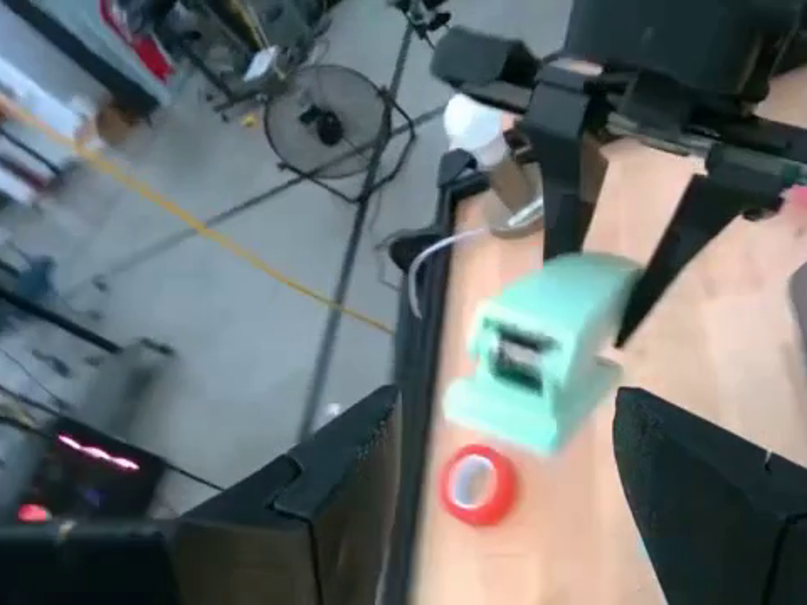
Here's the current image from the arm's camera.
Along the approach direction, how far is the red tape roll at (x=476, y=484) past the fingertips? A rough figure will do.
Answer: The red tape roll at (x=476, y=484): 27 cm.
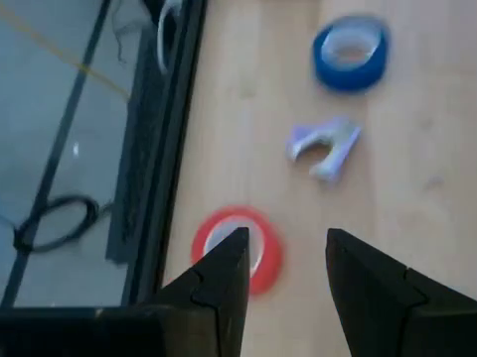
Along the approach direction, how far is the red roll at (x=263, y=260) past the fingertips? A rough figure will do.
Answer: The red roll at (x=263, y=260): 8 cm.
